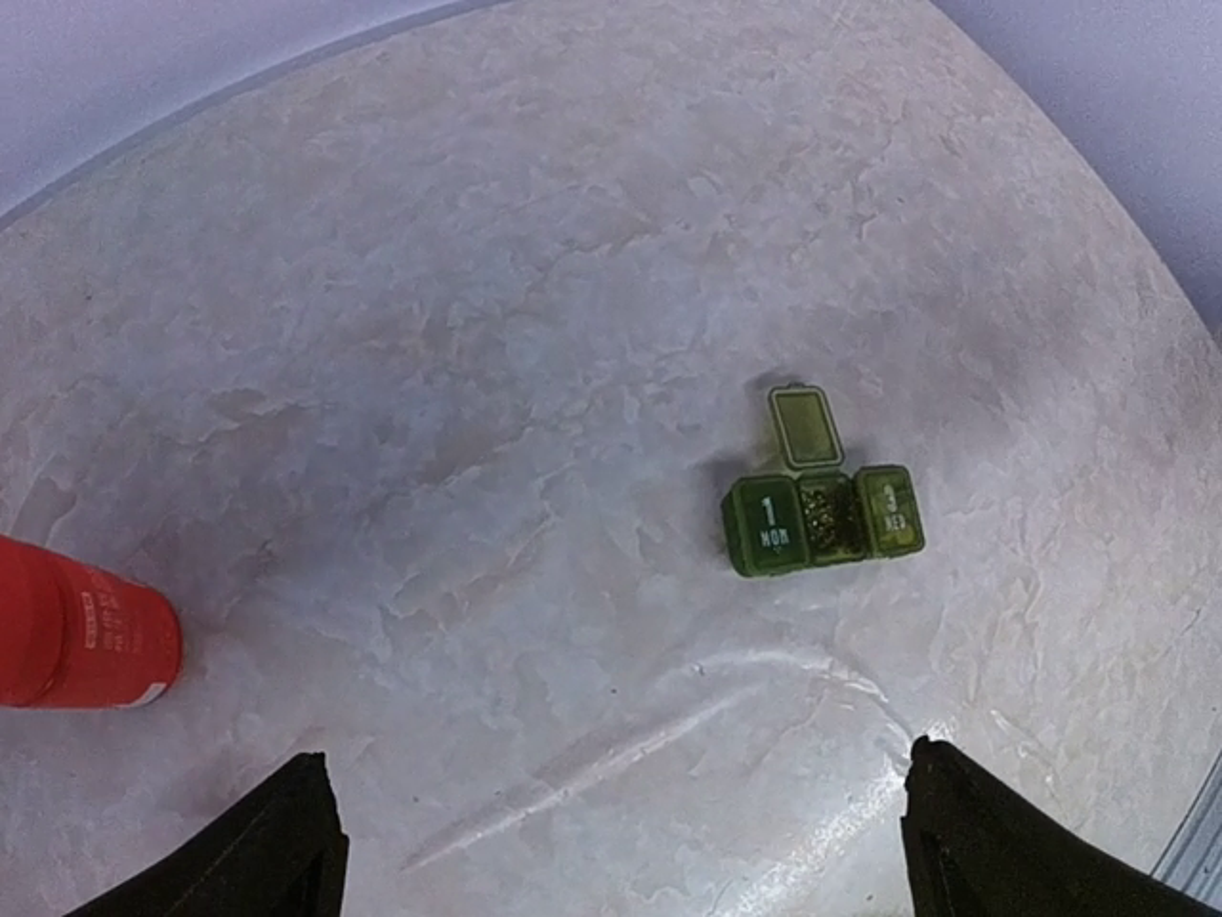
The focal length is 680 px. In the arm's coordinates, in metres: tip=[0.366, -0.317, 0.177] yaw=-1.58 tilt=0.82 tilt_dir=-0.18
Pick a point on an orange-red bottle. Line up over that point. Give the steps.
Orange-red bottle: at (90, 639)
Spot straight below the gripper: (544, 737)
Offset right in the picture ≈ -0.151 m
Offset up in the picture ≈ 0.021 m
Picture right, in the arm's axes = (cos(yaw), sin(yaw)) = (cos(-1.58), sin(-1.58)) = (-0.009, -1.000)
Picture up, in the arm's axes = (-sin(yaw), cos(yaw)) = (1.000, -0.009)
Move = offset right × picture right + offset up × picture up = -0.151 × (-0.009, -1.000) + 0.021 × (1.000, -0.009) = (0.022, 0.151) m
New position = tip + move = (0.366, -0.317) + (0.022, 0.151) = (0.388, -0.166) m
Length of the move = √(0.022² + 0.151²) = 0.153 m
Lined up before moving (within 0.02 m)? 0.153 ≥ 0.02, so no
